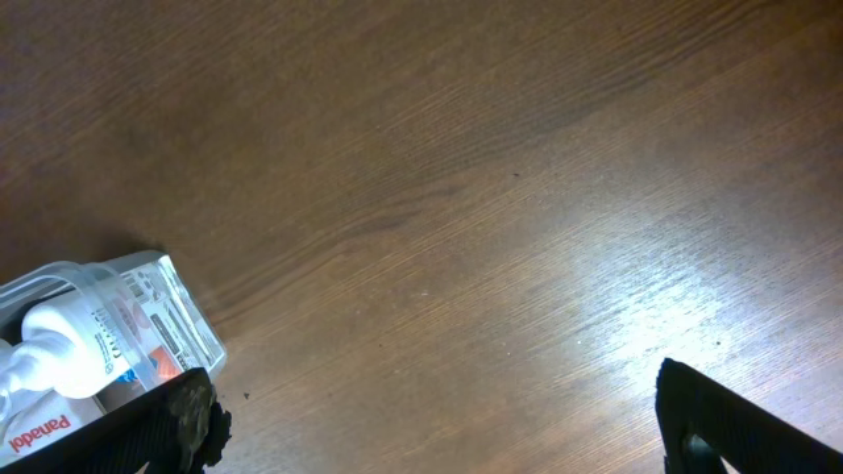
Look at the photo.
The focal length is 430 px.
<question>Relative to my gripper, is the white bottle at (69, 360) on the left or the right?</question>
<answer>left</answer>
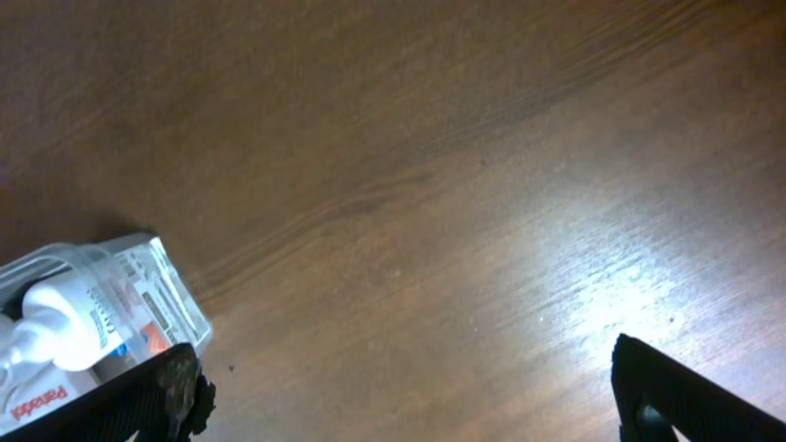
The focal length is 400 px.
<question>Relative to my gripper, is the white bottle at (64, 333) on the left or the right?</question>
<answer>left</answer>
